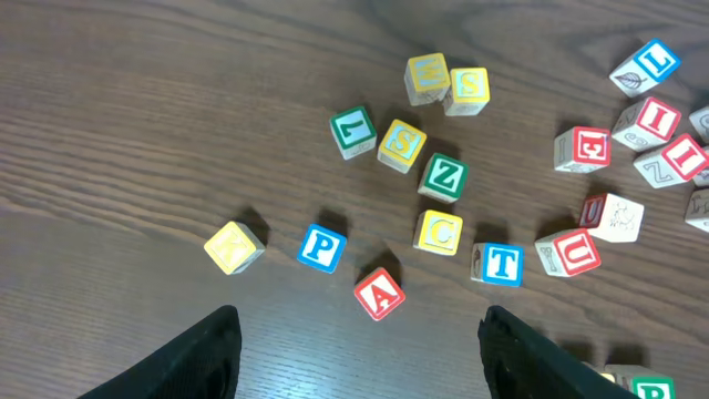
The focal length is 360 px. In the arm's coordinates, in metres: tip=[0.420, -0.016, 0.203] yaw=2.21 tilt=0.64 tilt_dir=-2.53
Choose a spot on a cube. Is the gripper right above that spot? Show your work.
Cube: pixel (378, 293)
Where the gripper would land: (350, 285)
Error right in the picture ≈ 0.021 m
Error up in the picture ≈ -0.004 m
Picture right, in the arm's axes = (cos(yaw), sin(yaw)) = (cos(2.21), sin(2.21)) = (-0.597, 0.803)
Picture up, in the arm's axes = (-sin(yaw), cos(yaw)) = (-0.803, -0.597)
Move = error right × picture right + error up × picture up = 0.021 × (-0.597, 0.803) + (-0.004) × (-0.803, -0.597) = (-0.009, 0.019) m
Goal = tip + move = (0.420, -0.016) + (-0.009, 0.019) = (0.411, 0.003) m
Distance to move = √((-0.009)² + 0.019²) = 0.021 m
Lined up (within 0.02 m)? 0.021 ≥ 0.02, so no
